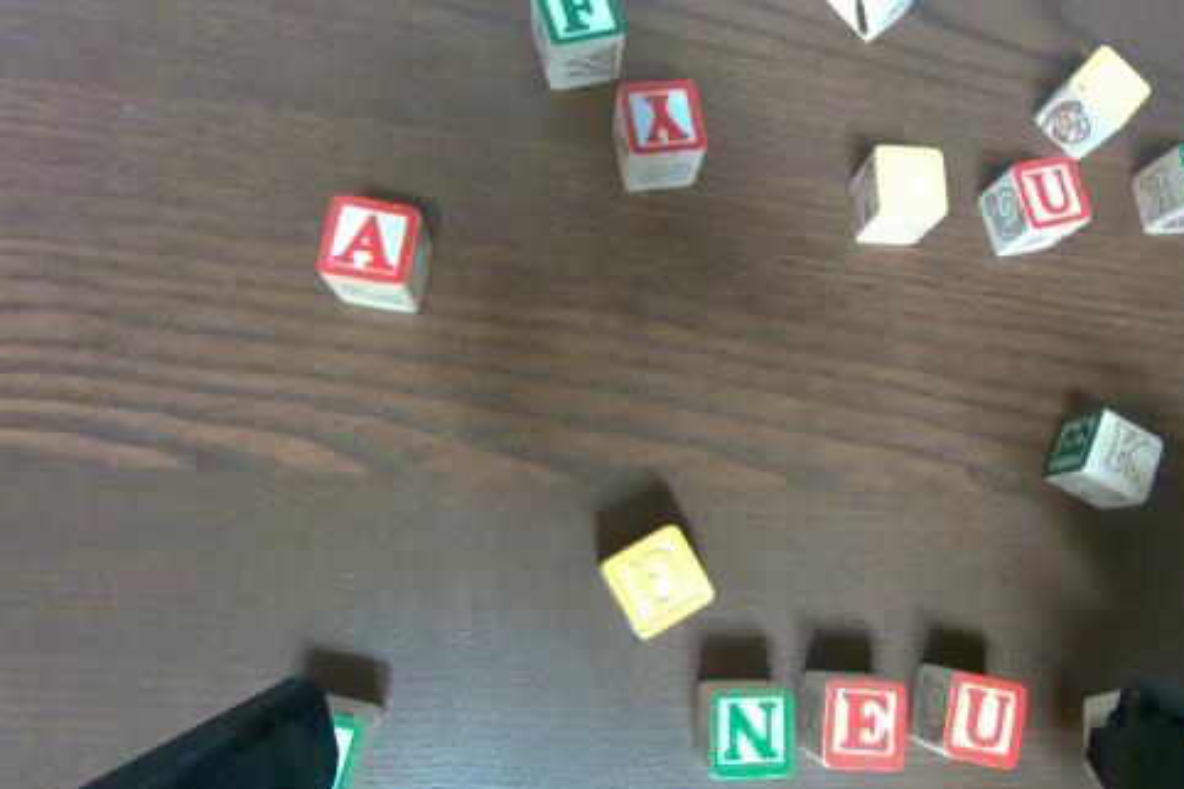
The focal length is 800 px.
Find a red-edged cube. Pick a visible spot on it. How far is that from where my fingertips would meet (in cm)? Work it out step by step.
Where the fingertips would meet: pixel (705, 726), depth ≈ 9.5 cm
Red-edged cube: pixel (851, 733), depth ≈ 28.3 cm
Forward = object depth − fingertip depth = 28.3 − 9.5 = 18.8 cm
Right of the fingertips ≈ 5.0 cm
Down from the fingertips ≈ 6.9 cm
Straight-line distance = √(forward² + right² + down²) = √(18.8² + 5.0² + 6.9²) = 20.6 cm
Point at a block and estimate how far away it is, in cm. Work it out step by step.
Pixel: (654, 576)
Edges: (637, 545), (680, 619)
Apparent span = √((680 − 637)² + (619 − 545)²) = 86 px
True span ≈ 3.0 cm
Depth = focal length × true span / apparent span = 800 × 3.0 / 86 = 27.9 cm
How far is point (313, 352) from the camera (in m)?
0.297
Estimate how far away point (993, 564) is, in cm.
33.6
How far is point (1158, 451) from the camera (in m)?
0.325
